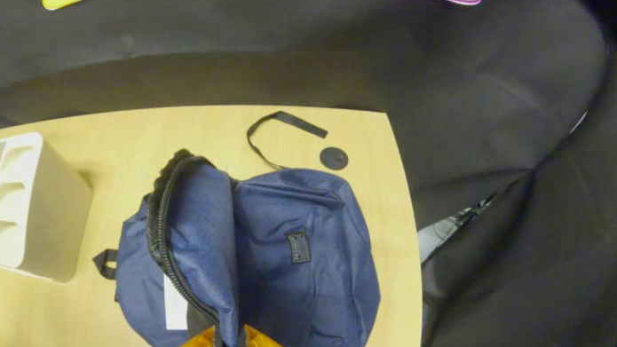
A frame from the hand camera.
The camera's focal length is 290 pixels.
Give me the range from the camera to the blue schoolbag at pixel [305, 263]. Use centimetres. 39.2
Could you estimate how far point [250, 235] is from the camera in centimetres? 40.0
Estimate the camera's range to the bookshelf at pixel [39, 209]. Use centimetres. 27.6
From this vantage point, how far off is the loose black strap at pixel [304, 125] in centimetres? 58.4
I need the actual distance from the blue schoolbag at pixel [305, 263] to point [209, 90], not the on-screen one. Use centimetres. 42.0
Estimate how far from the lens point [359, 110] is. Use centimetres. 62.6
